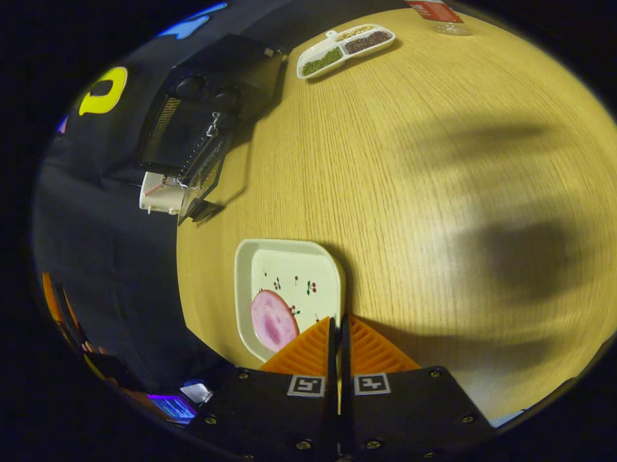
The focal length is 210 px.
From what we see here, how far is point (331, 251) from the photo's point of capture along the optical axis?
0.495 feet

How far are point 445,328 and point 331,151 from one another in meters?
0.17

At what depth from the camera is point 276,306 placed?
18.2 centimetres

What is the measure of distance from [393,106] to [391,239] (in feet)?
0.39

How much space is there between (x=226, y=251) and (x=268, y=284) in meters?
0.12

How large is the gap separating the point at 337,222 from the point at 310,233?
28 millimetres

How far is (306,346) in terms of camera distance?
10.0cm

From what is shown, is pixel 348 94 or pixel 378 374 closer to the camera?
pixel 378 374

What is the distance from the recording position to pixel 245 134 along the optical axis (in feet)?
1.02

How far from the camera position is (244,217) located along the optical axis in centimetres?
25.5

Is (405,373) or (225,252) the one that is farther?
(225,252)

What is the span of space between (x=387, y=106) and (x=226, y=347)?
448 millimetres

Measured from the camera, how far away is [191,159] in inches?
13.06

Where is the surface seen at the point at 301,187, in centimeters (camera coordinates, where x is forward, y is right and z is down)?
(18.3, -0.7, -4.4)

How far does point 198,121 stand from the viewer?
1.280 ft

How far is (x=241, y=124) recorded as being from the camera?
285 mm

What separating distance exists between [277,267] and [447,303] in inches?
5.78

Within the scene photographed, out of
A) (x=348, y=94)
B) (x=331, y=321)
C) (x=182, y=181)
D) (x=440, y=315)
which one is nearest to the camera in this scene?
(x=440, y=315)

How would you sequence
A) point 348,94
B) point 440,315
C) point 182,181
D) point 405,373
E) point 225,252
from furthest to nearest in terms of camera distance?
point 182,181
point 225,252
point 348,94
point 440,315
point 405,373

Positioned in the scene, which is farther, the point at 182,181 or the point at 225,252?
the point at 182,181

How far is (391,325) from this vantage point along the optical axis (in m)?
0.11

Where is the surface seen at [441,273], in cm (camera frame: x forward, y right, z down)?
(9.4, 7.2, 2.7)

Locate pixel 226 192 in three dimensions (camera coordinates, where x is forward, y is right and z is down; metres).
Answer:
(0.317, -0.137, -0.072)
